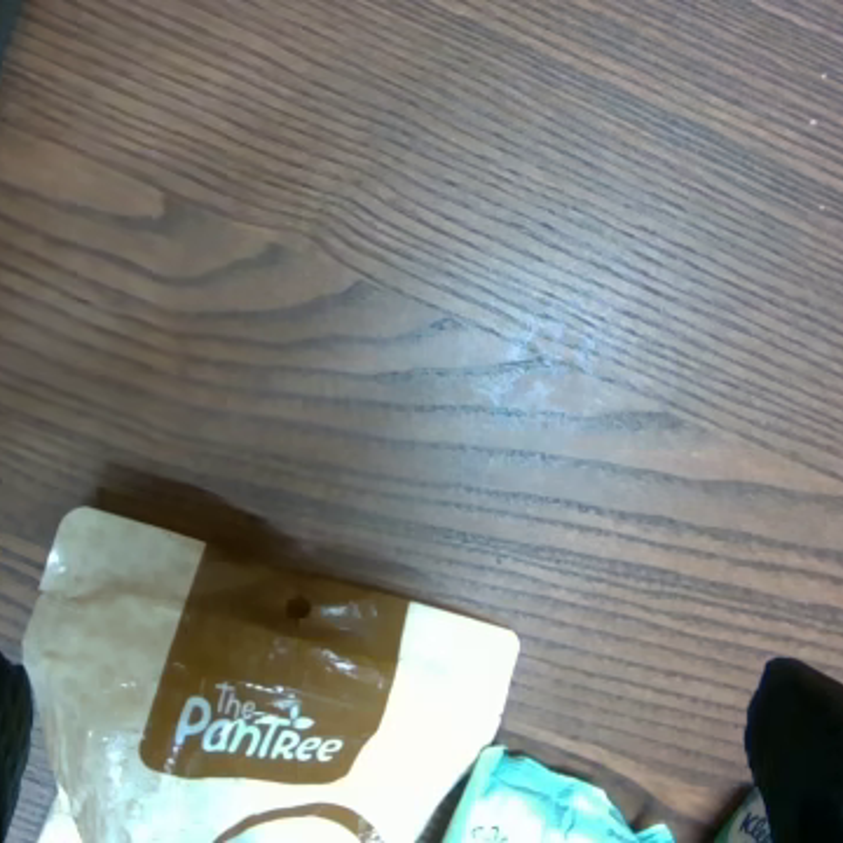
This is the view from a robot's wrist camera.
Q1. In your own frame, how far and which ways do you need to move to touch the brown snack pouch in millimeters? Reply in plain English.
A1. Roughly 32 mm left, 103 mm down and 97 mm forward.

